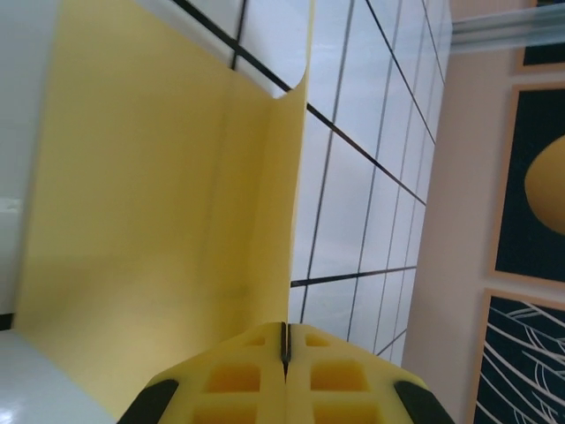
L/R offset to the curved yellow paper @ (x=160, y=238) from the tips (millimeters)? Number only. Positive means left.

42

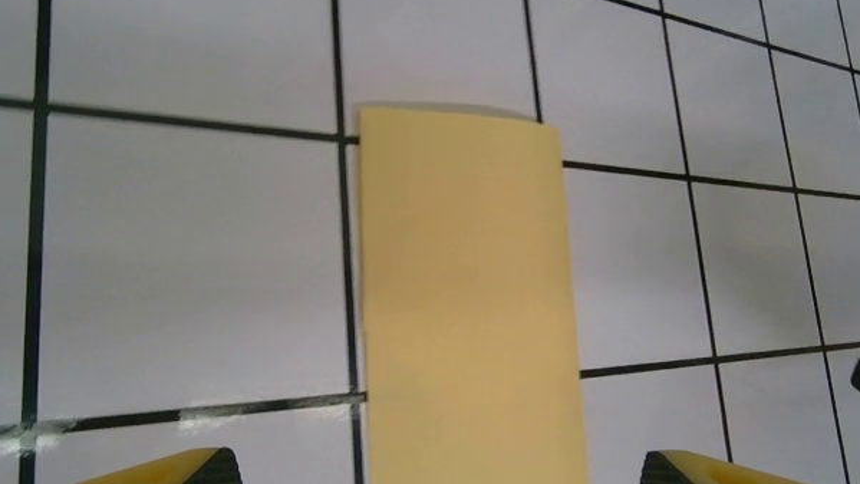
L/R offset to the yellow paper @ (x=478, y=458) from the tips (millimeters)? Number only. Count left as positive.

-16

